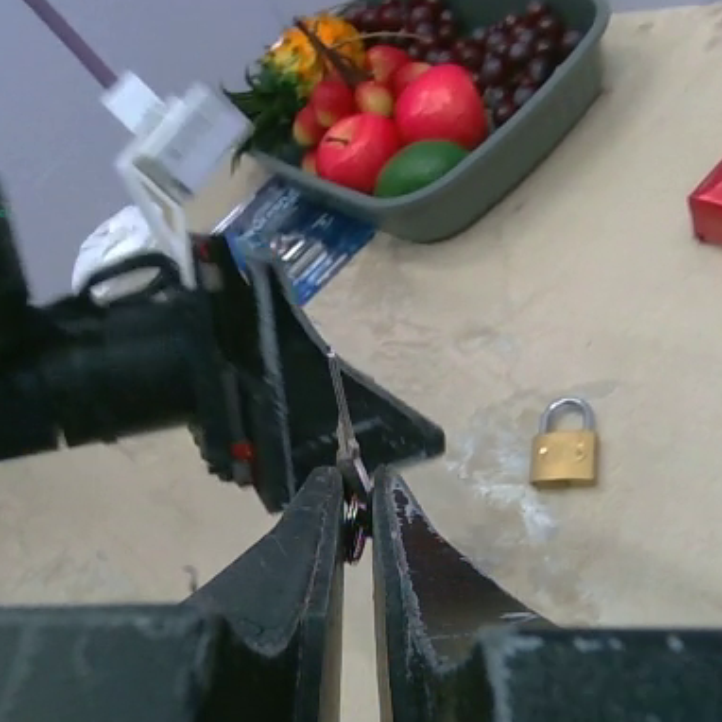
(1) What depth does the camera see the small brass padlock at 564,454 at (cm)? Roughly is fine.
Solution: 42
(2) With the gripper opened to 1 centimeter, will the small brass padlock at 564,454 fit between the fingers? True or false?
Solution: False
